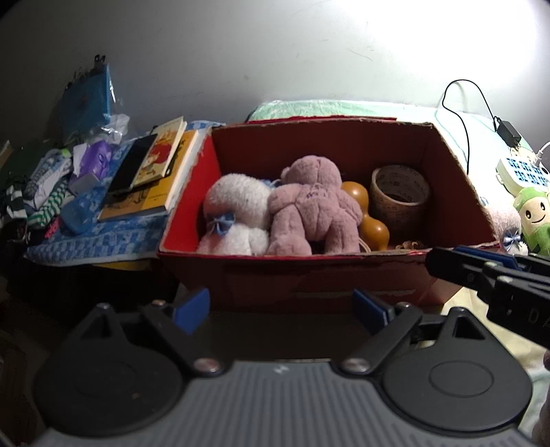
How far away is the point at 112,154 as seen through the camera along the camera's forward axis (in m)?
0.589

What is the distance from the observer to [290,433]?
3.7cm

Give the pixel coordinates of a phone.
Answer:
(132,165)

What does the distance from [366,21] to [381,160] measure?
1.248ft

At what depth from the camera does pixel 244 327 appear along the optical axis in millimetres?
273

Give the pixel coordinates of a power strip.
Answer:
(521,172)

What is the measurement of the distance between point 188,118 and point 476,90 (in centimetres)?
81.9

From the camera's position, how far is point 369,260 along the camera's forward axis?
0.173 metres

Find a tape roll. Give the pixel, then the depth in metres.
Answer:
(401, 192), 0.356 metres

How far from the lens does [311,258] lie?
0.176 metres

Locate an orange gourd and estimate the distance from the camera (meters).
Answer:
(371, 224), 0.296 meters

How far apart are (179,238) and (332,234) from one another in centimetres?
14.5

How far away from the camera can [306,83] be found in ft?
1.833

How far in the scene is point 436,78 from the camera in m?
0.474

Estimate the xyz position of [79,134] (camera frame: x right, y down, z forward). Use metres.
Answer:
(-0.622, -0.283, 0.551)

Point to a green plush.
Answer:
[532, 213]

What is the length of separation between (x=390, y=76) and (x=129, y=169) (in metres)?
0.632

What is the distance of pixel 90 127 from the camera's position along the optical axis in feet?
1.793

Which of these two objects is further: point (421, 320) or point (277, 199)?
point (277, 199)

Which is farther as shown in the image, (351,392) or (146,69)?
(146,69)

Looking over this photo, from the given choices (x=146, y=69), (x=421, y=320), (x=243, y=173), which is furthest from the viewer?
(x=146, y=69)

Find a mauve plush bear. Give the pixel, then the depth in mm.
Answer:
(308, 205), 247 mm

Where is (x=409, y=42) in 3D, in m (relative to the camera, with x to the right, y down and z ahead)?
(0.292, -0.431, 0.422)
